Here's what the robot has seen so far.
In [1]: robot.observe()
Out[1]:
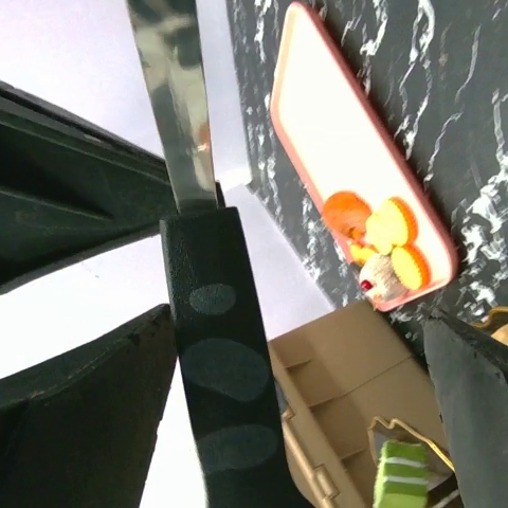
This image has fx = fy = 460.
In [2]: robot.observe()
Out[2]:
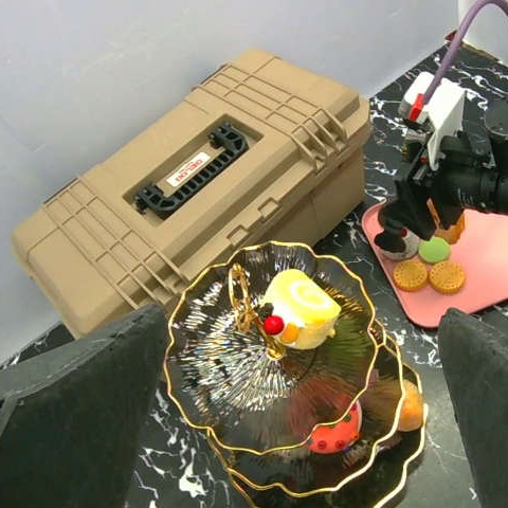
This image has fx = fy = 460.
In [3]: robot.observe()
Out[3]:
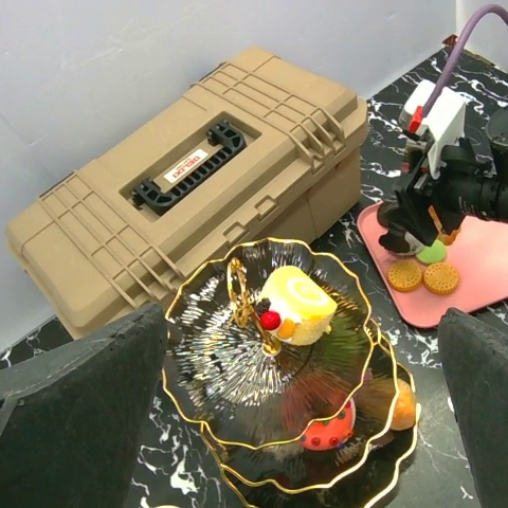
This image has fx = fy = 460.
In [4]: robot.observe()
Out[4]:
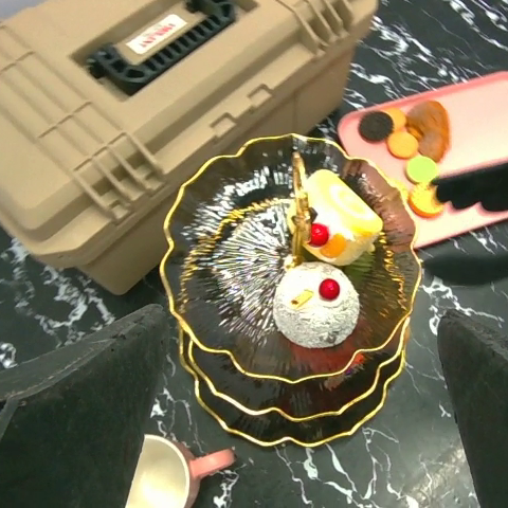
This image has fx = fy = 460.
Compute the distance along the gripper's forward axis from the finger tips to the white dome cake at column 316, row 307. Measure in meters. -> Approx. 0.073 meters.
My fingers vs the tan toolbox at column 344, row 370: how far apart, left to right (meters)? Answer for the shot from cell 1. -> Right: 0.045 meters.
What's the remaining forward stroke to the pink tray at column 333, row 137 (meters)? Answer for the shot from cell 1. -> Approx. 0.343 meters.
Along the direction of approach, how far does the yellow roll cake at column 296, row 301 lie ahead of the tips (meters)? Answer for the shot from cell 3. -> Approx. 0.111 meters.
